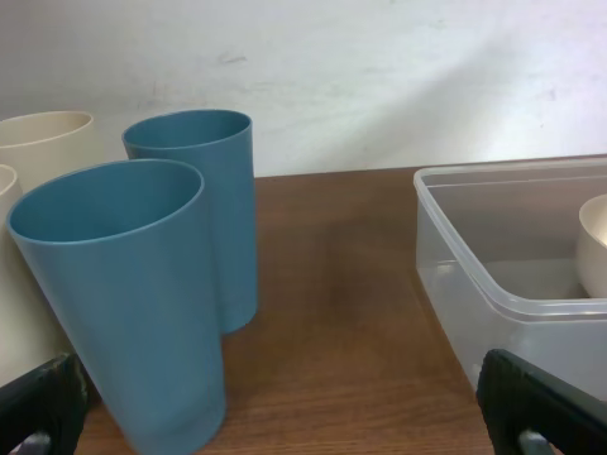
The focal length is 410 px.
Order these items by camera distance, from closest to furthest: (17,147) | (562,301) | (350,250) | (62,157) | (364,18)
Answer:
1. (562,301)
2. (17,147)
3. (62,157)
4. (350,250)
5. (364,18)

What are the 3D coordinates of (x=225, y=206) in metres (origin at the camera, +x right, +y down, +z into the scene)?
(-0.055, -0.015, 0.286)

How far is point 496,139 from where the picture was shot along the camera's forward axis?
640 millimetres

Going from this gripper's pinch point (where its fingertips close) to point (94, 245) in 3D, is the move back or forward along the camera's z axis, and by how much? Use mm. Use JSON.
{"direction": "forward", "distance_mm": 68}

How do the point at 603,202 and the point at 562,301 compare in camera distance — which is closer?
the point at 562,301

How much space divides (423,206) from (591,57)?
1.480 feet

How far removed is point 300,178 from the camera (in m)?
0.616

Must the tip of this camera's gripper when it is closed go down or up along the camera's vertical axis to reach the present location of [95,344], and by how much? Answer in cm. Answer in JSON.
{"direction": "down", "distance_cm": 2.2}

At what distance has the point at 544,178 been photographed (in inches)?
14.66

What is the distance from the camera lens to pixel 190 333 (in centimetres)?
20.9

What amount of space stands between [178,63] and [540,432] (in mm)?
589

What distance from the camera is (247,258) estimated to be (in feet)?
1.062

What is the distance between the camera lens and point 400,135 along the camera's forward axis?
62.7 cm

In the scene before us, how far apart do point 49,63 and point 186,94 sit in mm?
187

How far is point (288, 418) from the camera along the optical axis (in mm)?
273

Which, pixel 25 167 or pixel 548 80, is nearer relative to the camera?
pixel 25 167

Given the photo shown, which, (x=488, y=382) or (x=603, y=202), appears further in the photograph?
(x=603, y=202)

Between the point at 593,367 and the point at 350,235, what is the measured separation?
262mm

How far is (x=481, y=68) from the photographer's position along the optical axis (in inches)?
23.07

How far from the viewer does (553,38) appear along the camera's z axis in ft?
1.875

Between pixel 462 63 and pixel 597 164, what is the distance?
0.278 metres

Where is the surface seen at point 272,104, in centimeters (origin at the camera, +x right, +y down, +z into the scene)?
(-4.5, -17.8, 59.2)

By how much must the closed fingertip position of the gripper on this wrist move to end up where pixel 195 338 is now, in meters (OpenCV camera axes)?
(-0.052, 0.024, 0.119)

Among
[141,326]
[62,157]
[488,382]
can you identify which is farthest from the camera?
[62,157]

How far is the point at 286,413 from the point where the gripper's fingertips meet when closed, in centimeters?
20.3

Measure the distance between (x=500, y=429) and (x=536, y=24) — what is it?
631 mm

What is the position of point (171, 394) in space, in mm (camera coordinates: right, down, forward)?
(-72, 91, 218)
